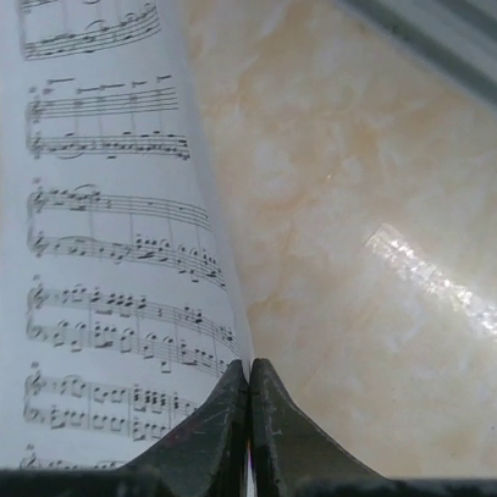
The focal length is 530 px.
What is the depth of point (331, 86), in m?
0.233
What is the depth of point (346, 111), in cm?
23.3
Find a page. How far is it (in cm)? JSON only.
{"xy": [119, 330], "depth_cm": 24.4}
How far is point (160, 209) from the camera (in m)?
0.238
